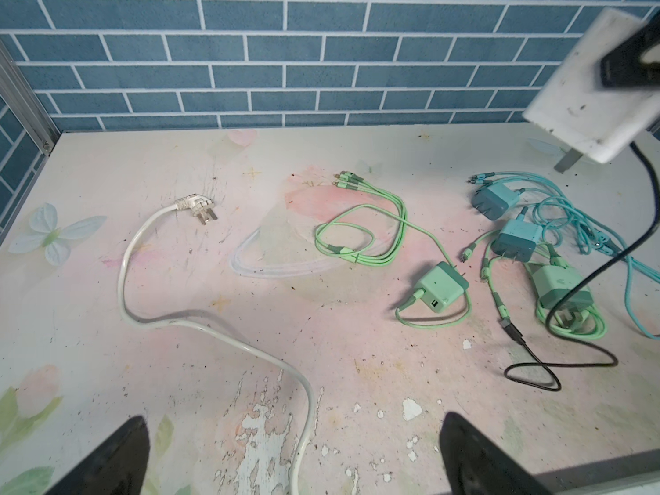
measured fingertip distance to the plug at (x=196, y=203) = 35.8 cm
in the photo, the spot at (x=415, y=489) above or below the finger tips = below
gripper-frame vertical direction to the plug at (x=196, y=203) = down
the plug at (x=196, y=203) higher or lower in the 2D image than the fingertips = higher
